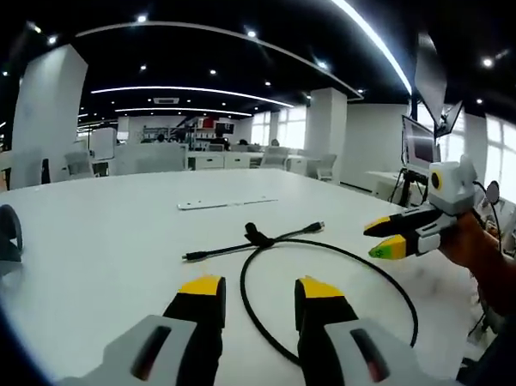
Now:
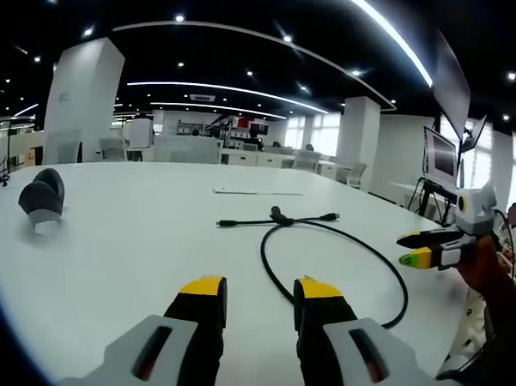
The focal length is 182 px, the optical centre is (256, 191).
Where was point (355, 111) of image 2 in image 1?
[320, 102]
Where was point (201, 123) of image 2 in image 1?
[166, 127]
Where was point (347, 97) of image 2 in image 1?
[312, 89]
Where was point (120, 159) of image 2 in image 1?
[86, 173]
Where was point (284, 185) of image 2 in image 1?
[256, 190]
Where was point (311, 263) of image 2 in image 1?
hidden
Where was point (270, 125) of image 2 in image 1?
[236, 123]
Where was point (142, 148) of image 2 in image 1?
[107, 159]
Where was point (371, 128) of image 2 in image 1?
[338, 118]
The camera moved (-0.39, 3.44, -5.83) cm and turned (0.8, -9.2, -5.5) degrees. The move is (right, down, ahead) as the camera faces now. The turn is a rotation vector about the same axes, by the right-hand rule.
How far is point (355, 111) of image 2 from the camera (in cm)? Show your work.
In image 1: (320, 102)
Lens distortion: too large to triangulate
Estimated depth ~ 388.1 cm
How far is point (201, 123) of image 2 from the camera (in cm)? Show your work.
In image 1: (166, 127)
Lens distortion: too large to triangulate
Estimated depth ~ 572.2 cm
